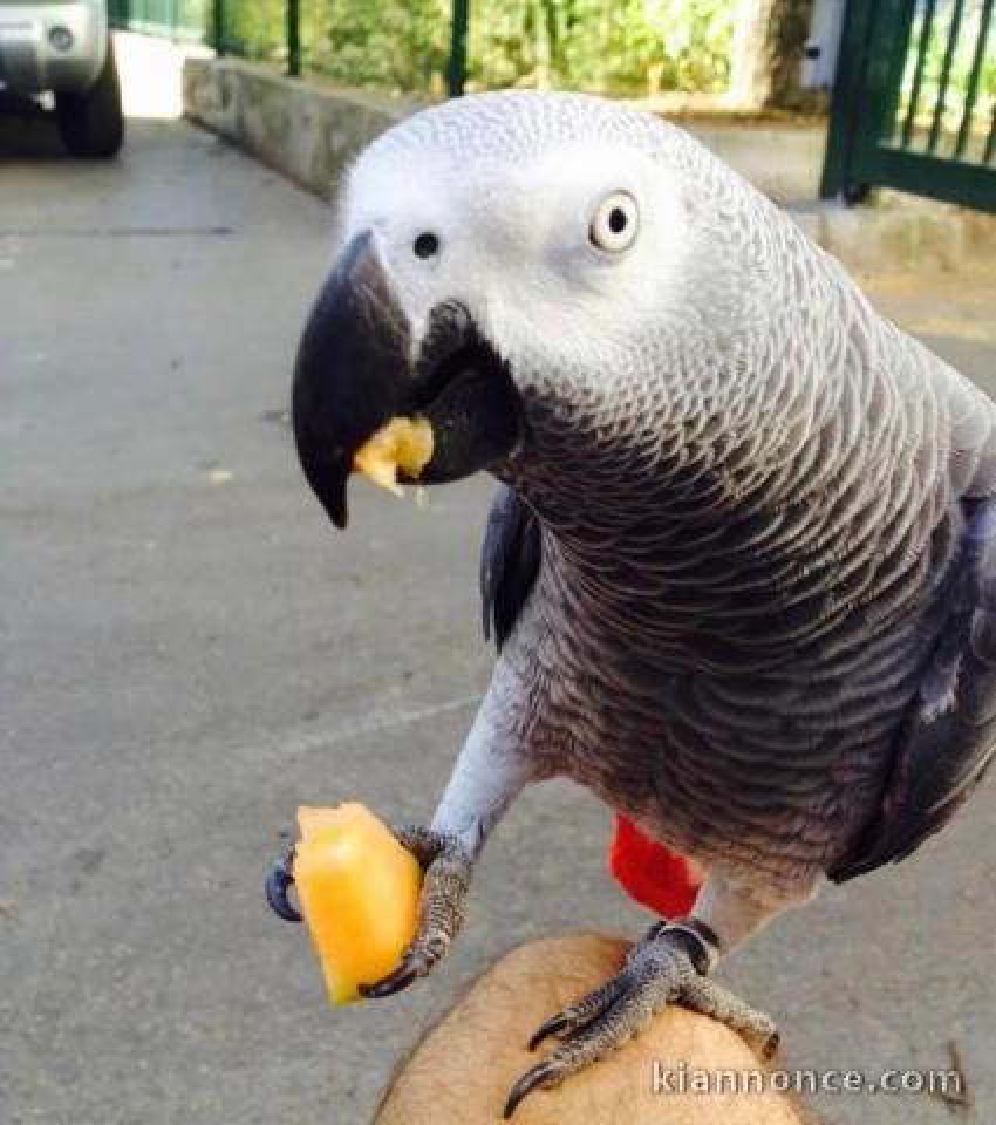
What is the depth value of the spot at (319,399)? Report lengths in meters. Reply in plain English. From the lens, the spot at (319,399) is about 0.33 meters away.
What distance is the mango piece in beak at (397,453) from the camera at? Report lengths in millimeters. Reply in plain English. The mango piece in beak at (397,453) appears at a camera distance of 335 millimeters.
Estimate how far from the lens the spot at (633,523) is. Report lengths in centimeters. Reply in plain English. The distance between the lens and the spot at (633,523) is 37 centimeters.
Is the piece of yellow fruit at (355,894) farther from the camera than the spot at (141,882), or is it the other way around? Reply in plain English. Of the piece of yellow fruit at (355,894) and the spot at (141,882), the camera is farther from the spot at (141,882).
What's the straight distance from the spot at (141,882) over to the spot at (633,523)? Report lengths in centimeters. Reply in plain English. The 3D distance between the spot at (141,882) and the spot at (633,523) comes to 25 centimeters.
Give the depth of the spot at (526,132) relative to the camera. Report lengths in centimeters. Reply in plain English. Along the camera's viewing axis, the spot at (526,132) is 33 centimeters out.
